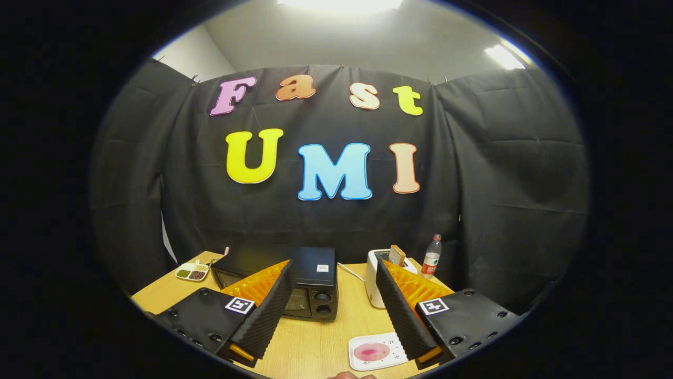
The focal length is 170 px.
what is distance of the black toaster oven @ [307, 287] to the camera
I need it in meters.
Answer:
I'd estimate 0.325 m.
Quick one: depth of the wooden table @ [347, 321] (meters)?
Answer:
The depth is 0.371 m.
Measure how much further back point [234, 89] is relative to the plastic bottle @ [431, 257]. I need it in meters.
Answer:
Depth difference is 0.185 m.
